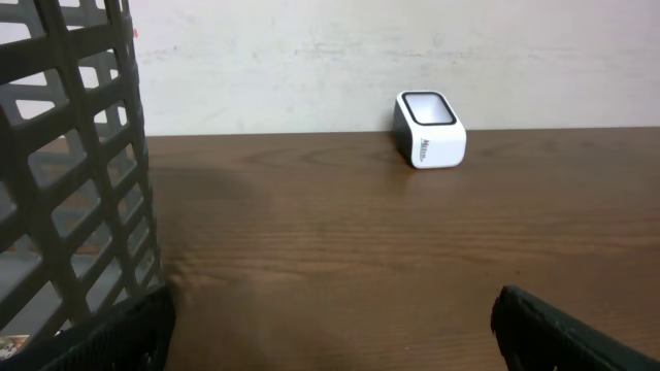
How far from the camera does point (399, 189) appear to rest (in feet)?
1.498

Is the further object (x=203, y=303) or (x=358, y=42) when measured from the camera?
(x=358, y=42)

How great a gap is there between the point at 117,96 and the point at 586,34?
727mm

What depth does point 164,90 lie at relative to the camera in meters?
0.536

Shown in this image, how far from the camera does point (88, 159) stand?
0.445ft

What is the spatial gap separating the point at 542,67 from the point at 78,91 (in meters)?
0.698

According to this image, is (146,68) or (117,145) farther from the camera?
(146,68)

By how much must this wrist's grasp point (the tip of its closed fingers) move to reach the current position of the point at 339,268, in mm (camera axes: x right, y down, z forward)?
(9, 48, 236)

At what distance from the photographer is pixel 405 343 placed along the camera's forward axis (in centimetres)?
26.7

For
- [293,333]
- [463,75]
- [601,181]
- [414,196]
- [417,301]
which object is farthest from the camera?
[463,75]

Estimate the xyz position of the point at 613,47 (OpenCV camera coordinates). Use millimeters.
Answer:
(511, -251, 602)

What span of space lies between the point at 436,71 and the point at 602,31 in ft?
1.002

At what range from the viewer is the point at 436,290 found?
31.4 cm

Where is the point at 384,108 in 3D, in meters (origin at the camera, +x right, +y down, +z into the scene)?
(0.093, -0.137, 0.596)

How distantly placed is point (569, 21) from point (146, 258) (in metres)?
0.709

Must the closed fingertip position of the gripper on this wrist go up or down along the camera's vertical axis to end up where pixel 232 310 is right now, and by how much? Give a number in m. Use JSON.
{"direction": "down", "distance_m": 0.073}

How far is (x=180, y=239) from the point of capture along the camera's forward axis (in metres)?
0.358

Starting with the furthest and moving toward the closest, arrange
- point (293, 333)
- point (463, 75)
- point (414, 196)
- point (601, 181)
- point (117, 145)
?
point (463, 75) → point (601, 181) → point (414, 196) → point (293, 333) → point (117, 145)

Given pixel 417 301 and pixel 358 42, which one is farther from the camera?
pixel 358 42

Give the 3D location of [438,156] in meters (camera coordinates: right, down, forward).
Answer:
(0.157, -0.044, 0.493)

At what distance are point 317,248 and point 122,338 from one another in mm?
285

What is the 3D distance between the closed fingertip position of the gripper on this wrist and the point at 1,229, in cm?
9.9

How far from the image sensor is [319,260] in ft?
1.115

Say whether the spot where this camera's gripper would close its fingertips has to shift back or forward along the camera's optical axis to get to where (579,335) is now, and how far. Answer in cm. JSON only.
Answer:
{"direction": "back", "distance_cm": 3.0}

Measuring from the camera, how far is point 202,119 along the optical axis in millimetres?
567

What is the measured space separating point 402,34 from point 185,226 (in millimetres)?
429

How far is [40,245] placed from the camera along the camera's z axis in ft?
0.369
